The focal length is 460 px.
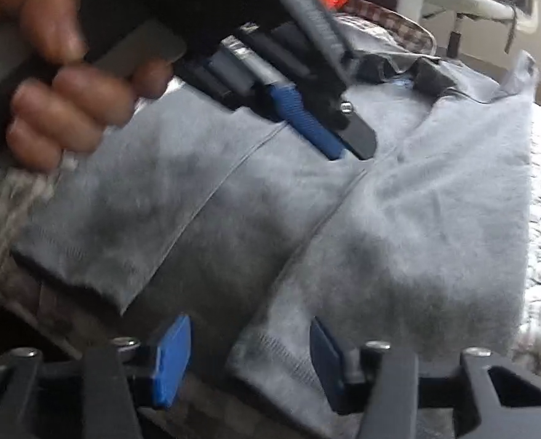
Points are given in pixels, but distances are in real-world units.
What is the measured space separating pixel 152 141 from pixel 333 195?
121 mm

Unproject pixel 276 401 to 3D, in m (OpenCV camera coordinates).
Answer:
(0.003, 0.069, 0.165)

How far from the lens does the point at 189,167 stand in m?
0.266

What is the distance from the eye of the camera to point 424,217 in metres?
0.242

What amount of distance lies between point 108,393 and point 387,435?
0.158 ft

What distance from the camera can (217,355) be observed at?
189mm

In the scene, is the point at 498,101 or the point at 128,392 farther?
the point at 498,101

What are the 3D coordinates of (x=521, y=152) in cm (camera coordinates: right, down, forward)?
(20.5, -5.3, 32.9)

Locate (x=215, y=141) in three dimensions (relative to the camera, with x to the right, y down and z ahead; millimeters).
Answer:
(-36, -51, 292)

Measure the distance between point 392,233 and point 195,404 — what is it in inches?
4.93

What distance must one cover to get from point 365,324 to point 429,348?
0.030 metres

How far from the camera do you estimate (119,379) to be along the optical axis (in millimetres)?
80

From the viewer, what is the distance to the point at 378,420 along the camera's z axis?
6.8cm

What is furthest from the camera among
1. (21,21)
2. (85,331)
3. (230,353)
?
(85,331)

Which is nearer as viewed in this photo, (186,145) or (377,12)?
(186,145)

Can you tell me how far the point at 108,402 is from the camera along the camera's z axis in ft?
0.234

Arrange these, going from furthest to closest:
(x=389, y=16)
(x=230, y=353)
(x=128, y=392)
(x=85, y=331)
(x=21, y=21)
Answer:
(x=389, y=16) > (x=85, y=331) > (x=230, y=353) > (x=21, y=21) > (x=128, y=392)

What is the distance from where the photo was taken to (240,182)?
0.259 m

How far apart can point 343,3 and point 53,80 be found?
0.940 m

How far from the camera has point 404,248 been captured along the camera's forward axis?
21.7 centimetres

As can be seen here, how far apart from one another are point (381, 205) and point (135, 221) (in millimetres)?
133

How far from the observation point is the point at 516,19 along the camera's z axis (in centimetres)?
141.8

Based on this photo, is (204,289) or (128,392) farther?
(204,289)
